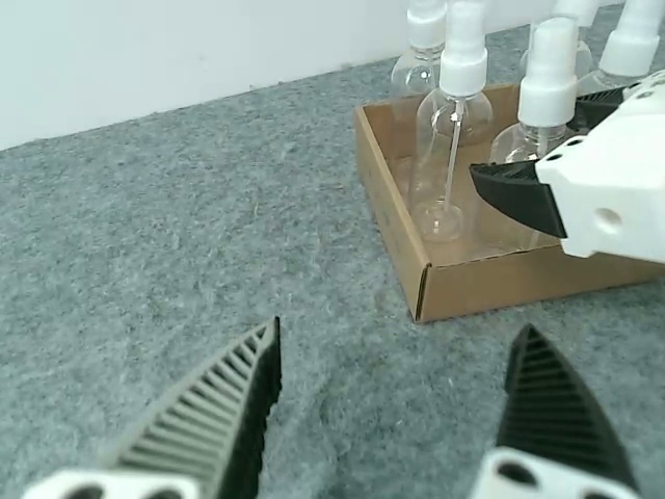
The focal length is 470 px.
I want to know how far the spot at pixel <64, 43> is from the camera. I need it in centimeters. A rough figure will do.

~44 centimeters

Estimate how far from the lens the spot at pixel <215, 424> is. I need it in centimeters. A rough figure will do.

~9 centimeters

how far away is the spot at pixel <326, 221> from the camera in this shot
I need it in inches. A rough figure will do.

~14 inches

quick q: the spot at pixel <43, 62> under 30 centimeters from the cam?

no

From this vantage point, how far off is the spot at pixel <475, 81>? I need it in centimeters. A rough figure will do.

~25 centimeters

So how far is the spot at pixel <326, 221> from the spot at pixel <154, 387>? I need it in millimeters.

~164 millimeters

